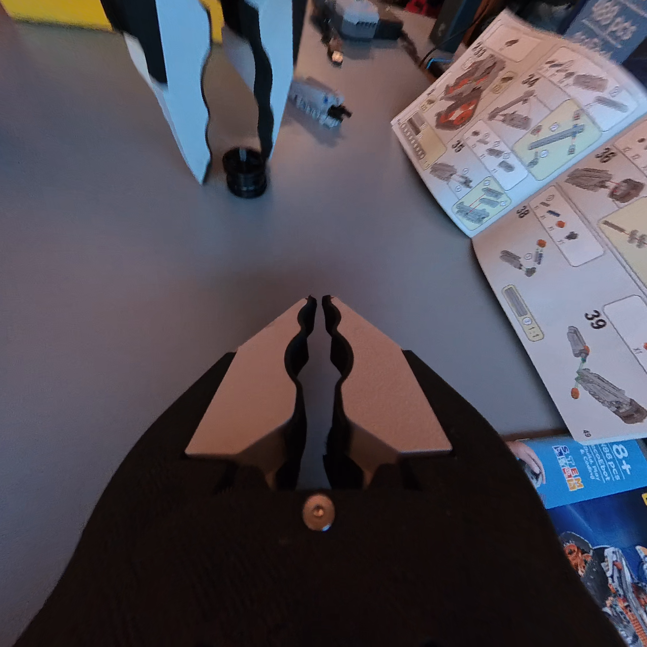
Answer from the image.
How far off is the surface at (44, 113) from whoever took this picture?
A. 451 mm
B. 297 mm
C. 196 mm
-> C.
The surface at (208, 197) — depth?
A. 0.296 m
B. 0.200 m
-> B.
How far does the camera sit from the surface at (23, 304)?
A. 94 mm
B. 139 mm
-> B.
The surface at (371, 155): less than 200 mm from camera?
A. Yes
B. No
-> B.
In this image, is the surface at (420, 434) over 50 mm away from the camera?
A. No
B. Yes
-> B.
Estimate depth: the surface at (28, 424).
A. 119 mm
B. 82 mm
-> A.
